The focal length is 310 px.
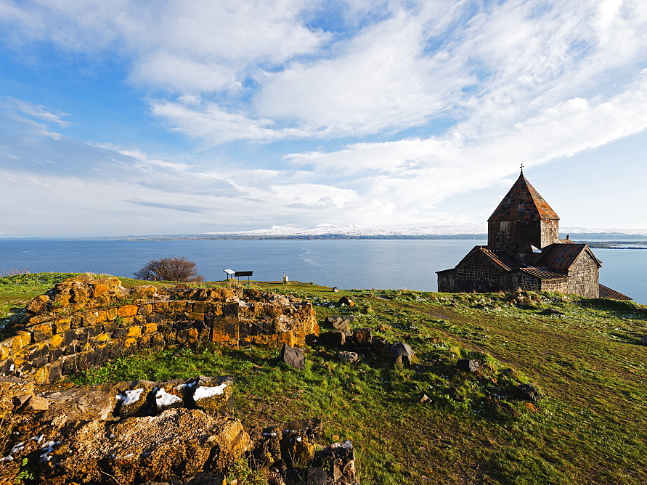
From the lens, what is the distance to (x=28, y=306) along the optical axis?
8306mm

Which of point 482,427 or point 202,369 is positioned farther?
point 202,369

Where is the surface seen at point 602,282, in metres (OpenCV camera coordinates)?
(57.94, 8.39, 64.35)

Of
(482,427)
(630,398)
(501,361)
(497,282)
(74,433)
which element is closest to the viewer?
(74,433)

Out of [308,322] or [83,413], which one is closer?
[83,413]

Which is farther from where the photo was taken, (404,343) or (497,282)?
(497,282)

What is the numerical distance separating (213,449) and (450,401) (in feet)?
18.1

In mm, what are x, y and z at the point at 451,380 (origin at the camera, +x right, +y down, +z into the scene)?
(3353, 3638, 8092)

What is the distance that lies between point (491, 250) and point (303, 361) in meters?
25.7

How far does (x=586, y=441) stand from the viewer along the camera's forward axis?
20.1ft

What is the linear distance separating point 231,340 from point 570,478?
8.31 metres

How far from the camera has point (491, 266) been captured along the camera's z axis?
2622 centimetres

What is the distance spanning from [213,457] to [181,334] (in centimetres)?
617

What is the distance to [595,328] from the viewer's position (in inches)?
589

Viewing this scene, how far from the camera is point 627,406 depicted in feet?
24.7

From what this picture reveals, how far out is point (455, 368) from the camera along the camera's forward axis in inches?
336

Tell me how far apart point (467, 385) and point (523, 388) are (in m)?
1.29

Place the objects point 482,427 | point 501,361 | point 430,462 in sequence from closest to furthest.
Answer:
point 430,462, point 482,427, point 501,361

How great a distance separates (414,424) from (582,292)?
29.5 m

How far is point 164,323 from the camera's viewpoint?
934 cm

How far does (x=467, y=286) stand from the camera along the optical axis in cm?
2780

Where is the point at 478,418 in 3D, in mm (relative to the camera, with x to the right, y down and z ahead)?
(3378, 3850, 6705)

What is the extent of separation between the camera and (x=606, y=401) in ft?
25.4
